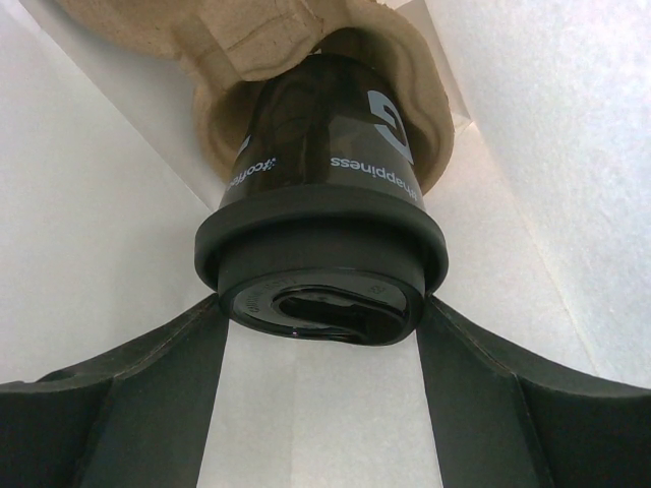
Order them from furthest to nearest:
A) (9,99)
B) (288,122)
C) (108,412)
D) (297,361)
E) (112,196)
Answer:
(297,361)
(112,196)
(9,99)
(288,122)
(108,412)

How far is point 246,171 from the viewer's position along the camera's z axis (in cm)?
12.8

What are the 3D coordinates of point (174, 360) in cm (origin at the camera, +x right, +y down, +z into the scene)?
(-3.2, 2.4, 8.4)

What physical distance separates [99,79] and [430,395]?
0.177 metres

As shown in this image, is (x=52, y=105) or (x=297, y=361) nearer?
(x=52, y=105)

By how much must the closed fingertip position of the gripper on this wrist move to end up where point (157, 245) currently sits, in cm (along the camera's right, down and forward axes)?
(-8.6, -2.1, 5.6)

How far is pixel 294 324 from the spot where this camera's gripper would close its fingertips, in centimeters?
1.5

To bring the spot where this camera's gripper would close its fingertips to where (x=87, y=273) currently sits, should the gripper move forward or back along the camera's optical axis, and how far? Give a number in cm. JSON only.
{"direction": "forward", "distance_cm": 3.9}

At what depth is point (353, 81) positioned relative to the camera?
14.2cm

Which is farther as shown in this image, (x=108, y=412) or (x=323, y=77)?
(x=323, y=77)

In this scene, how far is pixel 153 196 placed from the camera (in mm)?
196

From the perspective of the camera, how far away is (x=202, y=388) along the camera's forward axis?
103mm

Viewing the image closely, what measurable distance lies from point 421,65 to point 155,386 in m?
0.141

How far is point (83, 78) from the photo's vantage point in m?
0.163

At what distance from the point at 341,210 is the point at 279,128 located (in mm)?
45

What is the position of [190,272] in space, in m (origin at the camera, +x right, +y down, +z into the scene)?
(-0.075, 0.014, 0.221)

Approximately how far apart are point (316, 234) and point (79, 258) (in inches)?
5.41

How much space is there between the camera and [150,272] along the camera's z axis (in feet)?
0.679

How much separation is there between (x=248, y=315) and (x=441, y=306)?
0.061 metres

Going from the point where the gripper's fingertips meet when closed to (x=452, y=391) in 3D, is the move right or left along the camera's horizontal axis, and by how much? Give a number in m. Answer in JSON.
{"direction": "right", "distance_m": 0.032}

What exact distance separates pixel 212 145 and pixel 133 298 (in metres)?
0.091

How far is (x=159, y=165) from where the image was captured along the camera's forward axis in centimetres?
19.3

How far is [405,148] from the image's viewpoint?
142 millimetres

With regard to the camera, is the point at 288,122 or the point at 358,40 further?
the point at 358,40

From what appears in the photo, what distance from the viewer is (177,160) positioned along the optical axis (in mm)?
198

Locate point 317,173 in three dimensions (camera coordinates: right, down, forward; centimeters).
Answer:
(-0.2, -2.1, 11.3)

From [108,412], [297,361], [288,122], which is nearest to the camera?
[108,412]
